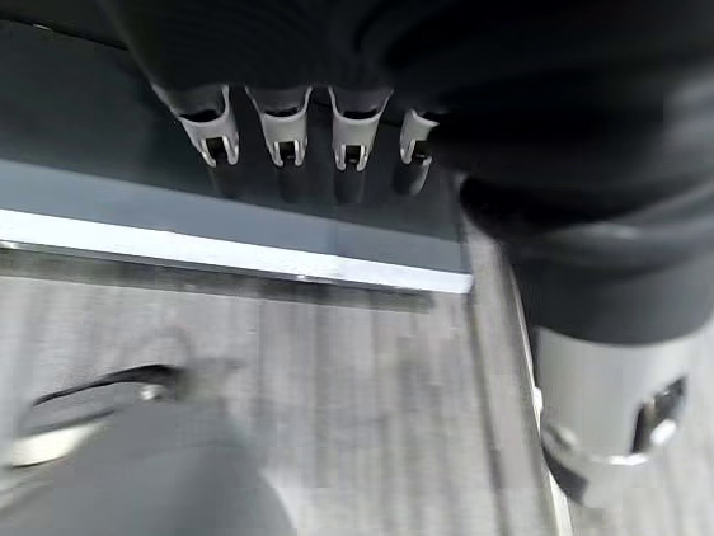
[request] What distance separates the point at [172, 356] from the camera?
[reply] The camera is separated from the point at [172, 356] by 59.6 centimeters.
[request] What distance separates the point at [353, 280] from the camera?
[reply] The camera is separated from the point at [353, 280] by 60.8 centimeters.
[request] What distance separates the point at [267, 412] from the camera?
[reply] The camera is separated from the point at [267, 412] by 62.1 centimeters.
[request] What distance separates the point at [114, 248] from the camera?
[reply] The camera is separated from the point at [114, 248] by 47.9 centimeters.
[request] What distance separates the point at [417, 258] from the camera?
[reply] The camera is separated from the point at [417, 258] by 67.4 centimeters.
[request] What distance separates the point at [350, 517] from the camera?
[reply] The camera is separated from the point at [350, 517] by 61.2 centimeters.
